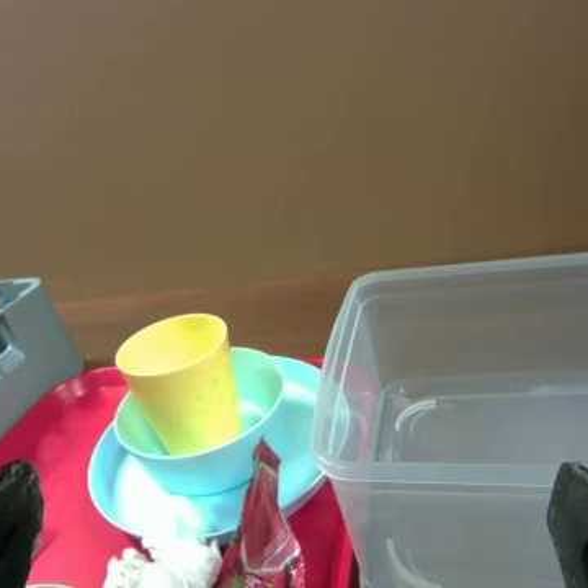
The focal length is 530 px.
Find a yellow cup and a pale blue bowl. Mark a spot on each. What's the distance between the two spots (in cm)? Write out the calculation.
Yellow cup: pixel (193, 402), depth ≈ 33.1 cm
Pale blue bowl: pixel (204, 472), depth ≈ 31.6 cm
Gap across the image ≈ 4.0 cm
Depth gap = 33.1 − 31.6 = 1.5 cm
Distance = √(gap across the image² + depth gap²) = √(4.0² + 1.5²) = 4.3 cm
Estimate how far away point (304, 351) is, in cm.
48.9
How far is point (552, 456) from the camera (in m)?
0.321
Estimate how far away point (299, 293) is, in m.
0.604
